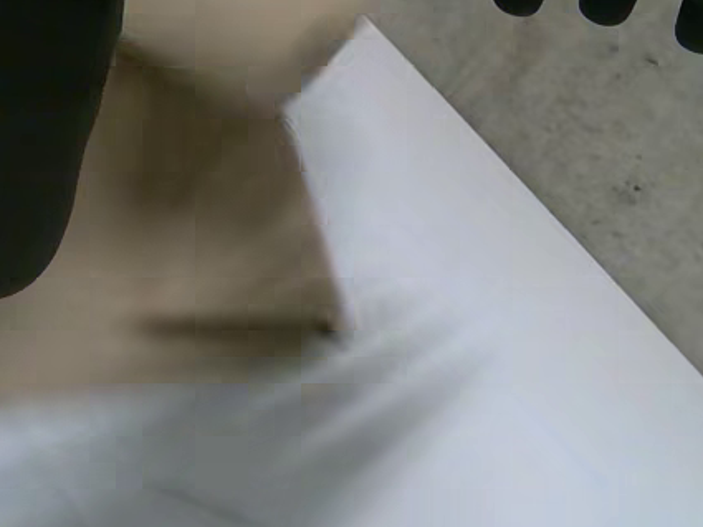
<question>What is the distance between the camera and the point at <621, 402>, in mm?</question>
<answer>511</answer>
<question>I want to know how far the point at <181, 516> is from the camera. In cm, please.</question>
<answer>30.8</answer>
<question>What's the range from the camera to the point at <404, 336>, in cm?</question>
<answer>44.3</answer>
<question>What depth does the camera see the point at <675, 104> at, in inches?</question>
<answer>22.3</answer>
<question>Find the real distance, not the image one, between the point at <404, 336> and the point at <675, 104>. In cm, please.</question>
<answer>34.5</answer>
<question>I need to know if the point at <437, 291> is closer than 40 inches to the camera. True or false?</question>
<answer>True.</answer>
